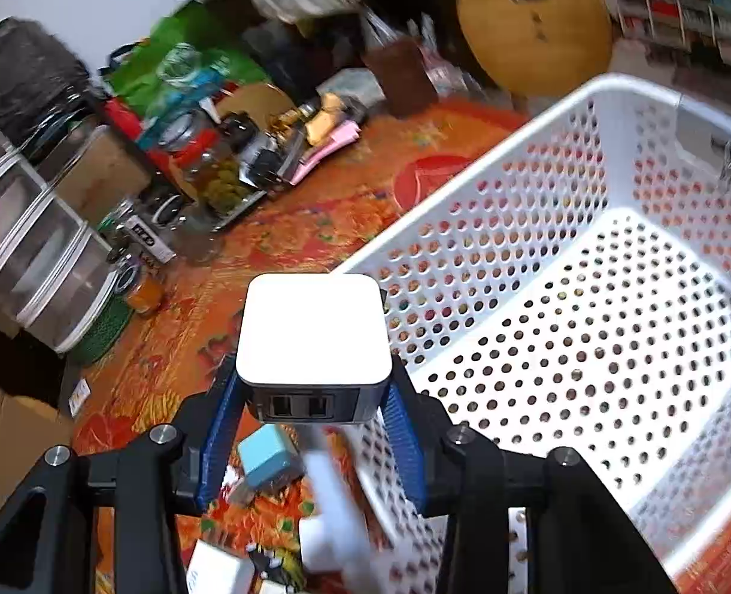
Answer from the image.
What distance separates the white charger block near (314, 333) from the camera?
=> 11.4 cm
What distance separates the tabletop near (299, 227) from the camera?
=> 50.5 cm
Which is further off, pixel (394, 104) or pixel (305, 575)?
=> pixel (394, 104)
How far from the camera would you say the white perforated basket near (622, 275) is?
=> 24.7 cm
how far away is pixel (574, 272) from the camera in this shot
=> 26.9 cm
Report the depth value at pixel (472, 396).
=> 25.9 cm
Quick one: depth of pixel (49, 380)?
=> 87.1 cm
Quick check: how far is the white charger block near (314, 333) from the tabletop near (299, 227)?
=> 41.3 cm
